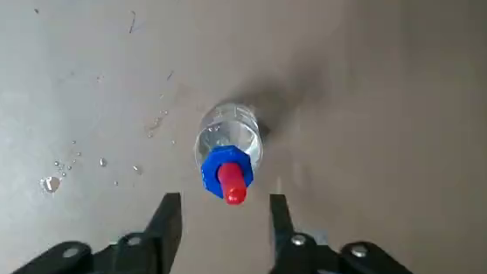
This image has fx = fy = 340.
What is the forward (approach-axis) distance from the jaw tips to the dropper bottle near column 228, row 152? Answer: approx. 7.4cm
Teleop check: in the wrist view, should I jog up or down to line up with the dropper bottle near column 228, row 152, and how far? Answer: 0.4cm up
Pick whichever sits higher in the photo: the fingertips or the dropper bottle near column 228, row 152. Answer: the dropper bottle near column 228, row 152
